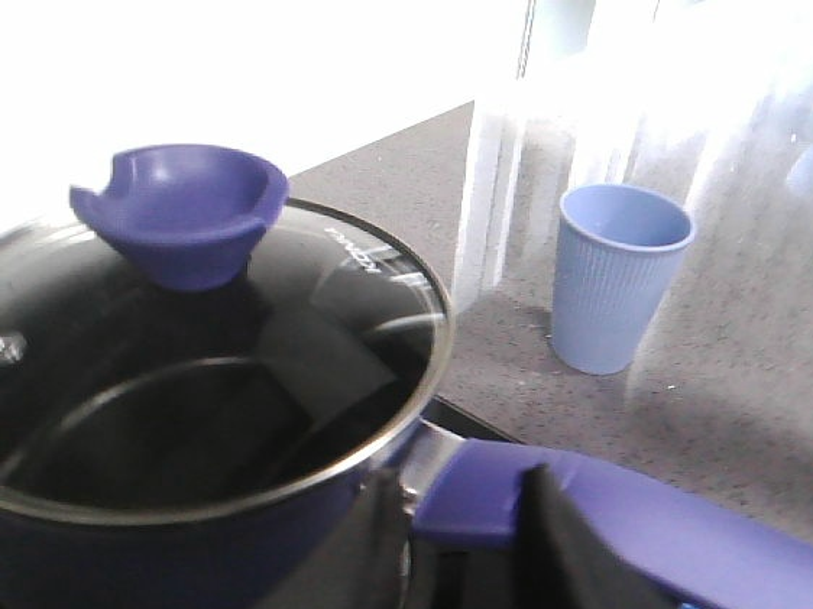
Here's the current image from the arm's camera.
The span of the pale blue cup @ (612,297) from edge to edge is 7 cm.
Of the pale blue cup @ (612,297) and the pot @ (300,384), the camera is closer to the pot.
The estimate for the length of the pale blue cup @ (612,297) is 12 cm.
